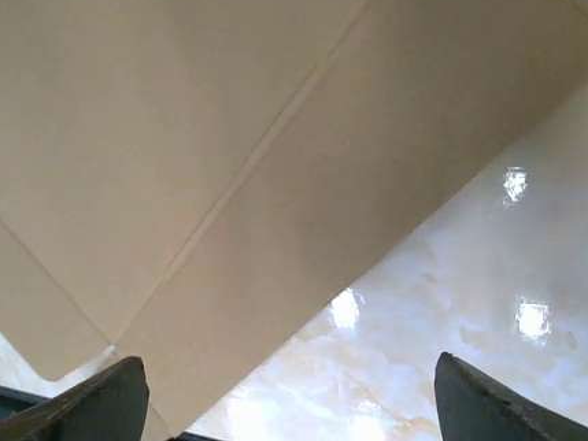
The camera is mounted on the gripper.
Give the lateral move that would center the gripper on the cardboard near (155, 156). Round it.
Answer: 6 centimeters to the left
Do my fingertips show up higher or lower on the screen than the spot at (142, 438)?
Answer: higher
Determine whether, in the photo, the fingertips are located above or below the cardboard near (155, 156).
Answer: below
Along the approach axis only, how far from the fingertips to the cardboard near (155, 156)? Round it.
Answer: 11 centimeters
